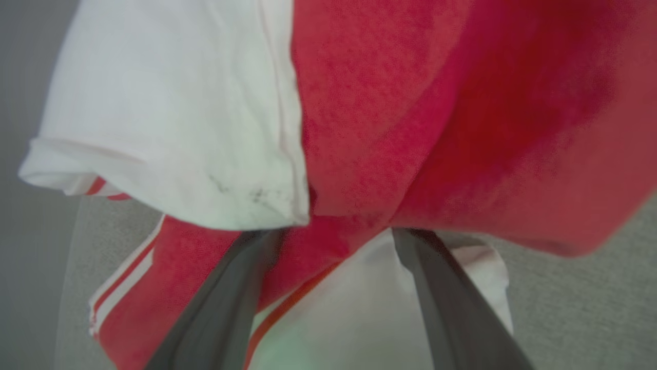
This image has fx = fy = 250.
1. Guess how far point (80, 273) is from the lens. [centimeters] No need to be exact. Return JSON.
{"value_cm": 14}
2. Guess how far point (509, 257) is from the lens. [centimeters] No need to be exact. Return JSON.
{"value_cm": 10}
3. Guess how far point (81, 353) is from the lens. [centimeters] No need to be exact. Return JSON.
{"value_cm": 14}
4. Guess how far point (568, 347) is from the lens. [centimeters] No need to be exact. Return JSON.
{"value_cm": 9}
